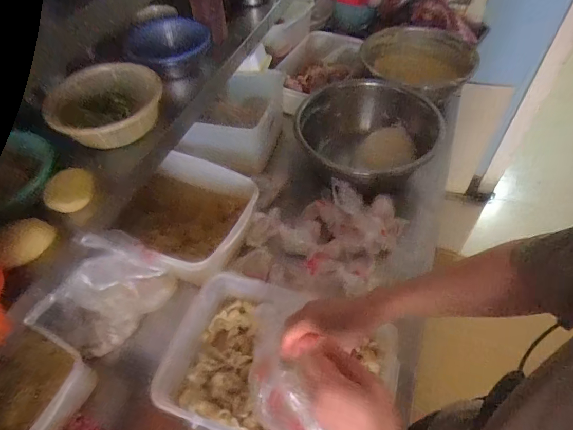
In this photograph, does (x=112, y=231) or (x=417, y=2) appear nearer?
(x=112, y=231)

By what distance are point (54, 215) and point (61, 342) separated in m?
0.205

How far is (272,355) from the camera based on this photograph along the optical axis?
1.617 ft

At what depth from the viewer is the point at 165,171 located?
79.2 cm

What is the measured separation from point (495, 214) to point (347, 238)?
1479mm

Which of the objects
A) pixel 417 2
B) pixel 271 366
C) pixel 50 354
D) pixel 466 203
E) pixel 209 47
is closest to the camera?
pixel 271 366

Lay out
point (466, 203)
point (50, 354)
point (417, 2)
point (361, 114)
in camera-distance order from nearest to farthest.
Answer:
point (50, 354), point (361, 114), point (417, 2), point (466, 203)

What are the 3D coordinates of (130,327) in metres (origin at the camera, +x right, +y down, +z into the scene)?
(-0.269, 0.193, 0.649)

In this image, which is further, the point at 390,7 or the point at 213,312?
the point at 390,7

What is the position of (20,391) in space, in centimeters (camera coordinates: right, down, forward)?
(-39.5, 26.3, 56.1)

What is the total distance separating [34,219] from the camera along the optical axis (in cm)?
48.1

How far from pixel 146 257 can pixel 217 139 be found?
30.6 cm

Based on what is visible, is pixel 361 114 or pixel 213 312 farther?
pixel 361 114

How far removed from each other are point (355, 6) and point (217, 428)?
3.951 ft

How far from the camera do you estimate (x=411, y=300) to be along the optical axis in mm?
450

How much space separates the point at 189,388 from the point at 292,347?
7.99 inches

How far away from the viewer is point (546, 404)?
0.272 metres

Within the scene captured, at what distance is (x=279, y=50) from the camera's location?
980 millimetres

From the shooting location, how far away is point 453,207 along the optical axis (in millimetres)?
1809

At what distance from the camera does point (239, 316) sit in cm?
65.1

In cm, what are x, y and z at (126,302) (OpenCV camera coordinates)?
(-25.3, 13.7, 59.4)

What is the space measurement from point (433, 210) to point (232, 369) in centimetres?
144.2

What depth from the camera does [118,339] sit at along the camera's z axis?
0.634 meters
